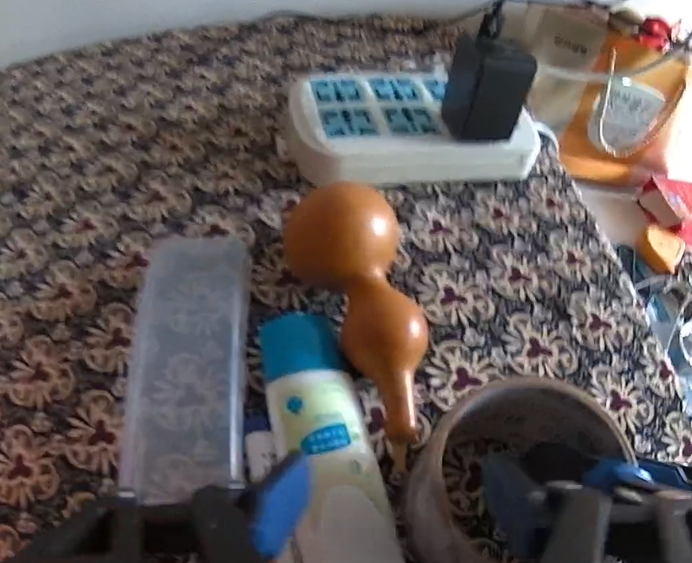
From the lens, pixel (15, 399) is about 21.3 centimetres away.
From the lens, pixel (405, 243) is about 29.3 centimetres away.
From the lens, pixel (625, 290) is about 29.1 centimetres away.
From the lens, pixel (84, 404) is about 21.7 centimetres away.
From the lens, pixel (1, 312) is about 24.3 centimetres away.
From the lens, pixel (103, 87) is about 38.5 centimetres away.
